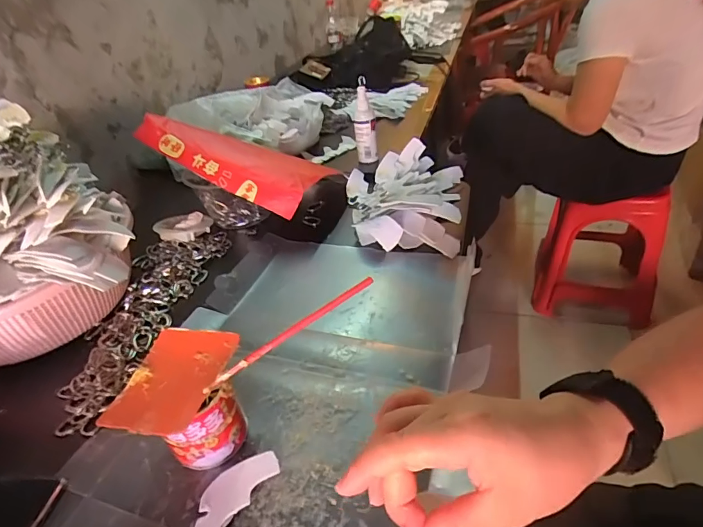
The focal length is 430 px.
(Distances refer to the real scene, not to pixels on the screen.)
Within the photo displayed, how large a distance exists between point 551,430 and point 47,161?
0.53 metres

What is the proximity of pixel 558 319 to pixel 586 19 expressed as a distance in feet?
3.03

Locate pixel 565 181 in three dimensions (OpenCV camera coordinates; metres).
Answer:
(0.653, -0.251, 1.310)

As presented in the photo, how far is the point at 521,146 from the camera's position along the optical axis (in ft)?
4.08

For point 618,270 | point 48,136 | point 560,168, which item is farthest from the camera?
point 618,270

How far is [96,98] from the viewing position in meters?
0.85

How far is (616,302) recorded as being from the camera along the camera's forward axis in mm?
1426

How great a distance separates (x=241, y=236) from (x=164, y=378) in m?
0.36

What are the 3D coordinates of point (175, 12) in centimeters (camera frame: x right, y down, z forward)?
(-43.2, -61.7, 105.6)

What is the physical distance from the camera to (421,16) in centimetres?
209.7

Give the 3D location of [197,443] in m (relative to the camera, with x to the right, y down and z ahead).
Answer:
(-0.123, 0.143, 0.341)

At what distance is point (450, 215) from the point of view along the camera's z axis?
0.58 metres

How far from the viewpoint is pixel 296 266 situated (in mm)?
604

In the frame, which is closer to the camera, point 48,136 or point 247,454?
point 247,454

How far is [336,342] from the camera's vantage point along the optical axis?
1.513 feet

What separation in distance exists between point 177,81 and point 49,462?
893 millimetres

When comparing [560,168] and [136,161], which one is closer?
[136,161]

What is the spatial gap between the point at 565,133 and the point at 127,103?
45.19 inches

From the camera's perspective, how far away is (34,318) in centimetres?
45.8

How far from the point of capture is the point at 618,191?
1333mm

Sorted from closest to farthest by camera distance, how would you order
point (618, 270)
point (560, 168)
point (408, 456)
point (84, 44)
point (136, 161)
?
point (408, 456), point (84, 44), point (136, 161), point (560, 168), point (618, 270)

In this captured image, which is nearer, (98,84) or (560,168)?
(98,84)

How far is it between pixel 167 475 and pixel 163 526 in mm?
40
